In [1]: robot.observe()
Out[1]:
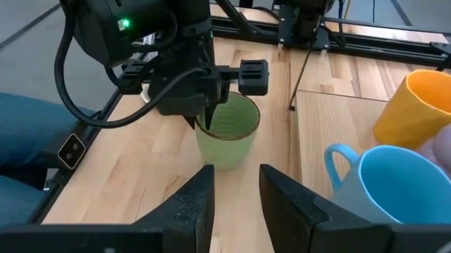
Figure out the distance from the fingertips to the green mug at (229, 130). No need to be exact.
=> About 27 cm
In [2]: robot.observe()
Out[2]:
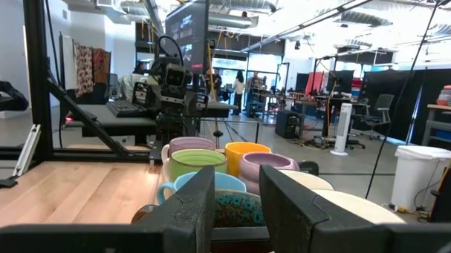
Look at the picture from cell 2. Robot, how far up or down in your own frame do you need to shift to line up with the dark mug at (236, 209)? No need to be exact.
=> 10 cm down
